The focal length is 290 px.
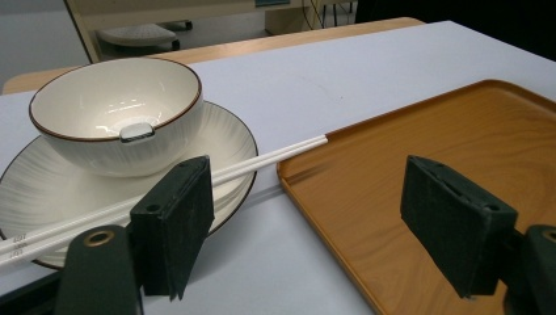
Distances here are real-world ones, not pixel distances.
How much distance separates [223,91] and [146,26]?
5.381 feet

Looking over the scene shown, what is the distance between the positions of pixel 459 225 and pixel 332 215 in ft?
0.507

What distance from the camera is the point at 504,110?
1.174 ft

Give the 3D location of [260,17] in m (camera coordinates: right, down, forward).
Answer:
(-0.136, -1.061, 2.151)

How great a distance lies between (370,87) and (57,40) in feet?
4.011

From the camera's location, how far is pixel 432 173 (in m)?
0.085

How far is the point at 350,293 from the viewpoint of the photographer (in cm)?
18.4

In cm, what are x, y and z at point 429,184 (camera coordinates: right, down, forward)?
(4.5, 0.8, 8.4)

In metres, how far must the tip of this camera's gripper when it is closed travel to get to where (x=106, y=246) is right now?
0.071

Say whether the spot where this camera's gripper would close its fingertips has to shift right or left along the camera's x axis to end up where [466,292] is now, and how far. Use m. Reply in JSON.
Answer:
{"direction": "right", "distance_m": 0.038}

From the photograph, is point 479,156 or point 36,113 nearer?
point 36,113

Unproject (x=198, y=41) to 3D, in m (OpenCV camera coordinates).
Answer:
(-0.502, -0.734, 1.789)

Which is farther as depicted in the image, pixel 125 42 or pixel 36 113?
pixel 125 42

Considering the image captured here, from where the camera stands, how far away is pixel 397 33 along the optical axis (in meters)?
0.542

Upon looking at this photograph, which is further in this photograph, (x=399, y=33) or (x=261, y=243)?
(x=399, y=33)

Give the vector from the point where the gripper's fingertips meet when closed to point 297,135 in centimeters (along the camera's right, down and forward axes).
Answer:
(1.0, -3.0, 18.4)

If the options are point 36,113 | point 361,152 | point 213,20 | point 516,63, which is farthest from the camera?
point 213,20

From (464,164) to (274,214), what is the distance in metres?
0.198

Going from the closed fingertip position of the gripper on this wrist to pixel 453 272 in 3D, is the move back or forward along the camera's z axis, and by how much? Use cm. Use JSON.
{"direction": "back", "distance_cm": 3.8}

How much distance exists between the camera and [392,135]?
30.4cm

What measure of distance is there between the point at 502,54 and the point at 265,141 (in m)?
0.489

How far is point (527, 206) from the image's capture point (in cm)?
24.5

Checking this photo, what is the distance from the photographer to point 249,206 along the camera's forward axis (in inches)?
9.03

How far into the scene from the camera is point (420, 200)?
0.291 ft

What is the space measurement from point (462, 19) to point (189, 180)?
1.261 m

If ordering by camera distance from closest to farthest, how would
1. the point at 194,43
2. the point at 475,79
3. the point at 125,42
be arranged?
1. the point at 475,79
2. the point at 125,42
3. the point at 194,43

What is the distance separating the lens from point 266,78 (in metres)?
0.382
